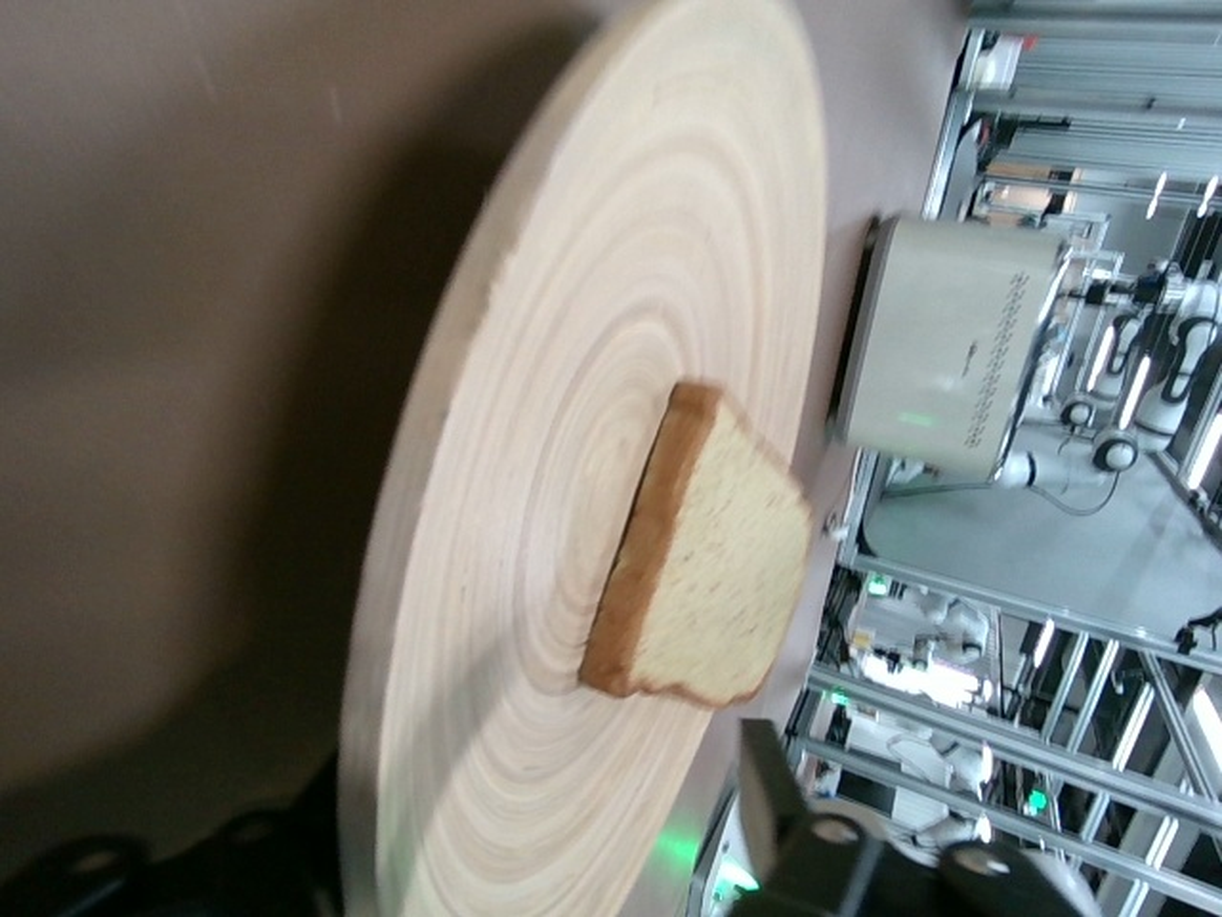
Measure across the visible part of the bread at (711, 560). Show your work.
Actual span ≈ 10.1 cm
Edges: (666, 694), (755, 434)
Span in pixels = sqrt((755 - 666)^2 + (694 - 434)^2) = 275 px
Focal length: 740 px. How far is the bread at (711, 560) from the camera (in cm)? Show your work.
Distance = focal length * actual span / span in pixels = 740 * 10.1 / 275 = 27.2 cm
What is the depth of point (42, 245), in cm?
9.0
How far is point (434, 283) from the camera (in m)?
0.158
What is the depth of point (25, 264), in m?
0.089
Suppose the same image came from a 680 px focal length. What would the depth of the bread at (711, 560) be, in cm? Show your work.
Distance = focal length * actual span / span in pixels = 680 * 10.1 / 275 = 25.0 cm
